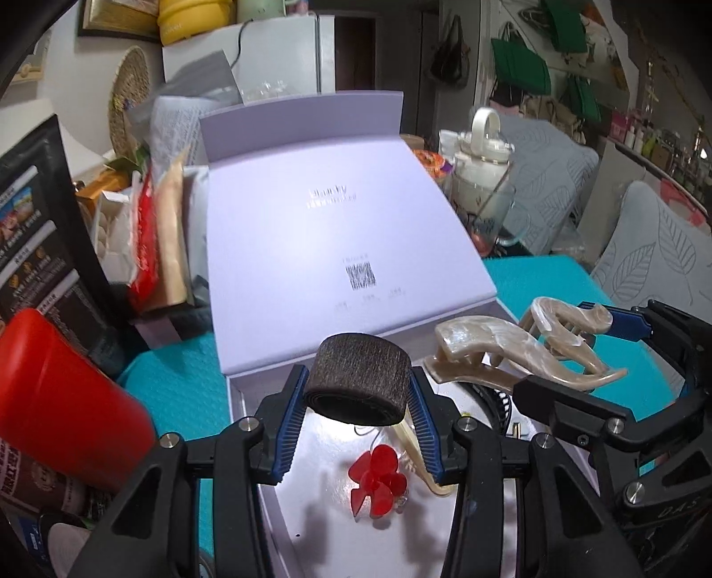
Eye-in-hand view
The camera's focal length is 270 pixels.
> What would you say the width of the dark brown roller is?
A. 6.0 centimeters B. 3.7 centimeters
B
> Give me the range from the camera to the dark brown roller.
A. 5.0 centimeters B. 1.5 centimeters C. 2.8 centimeters D. 9.1 centimeters
D
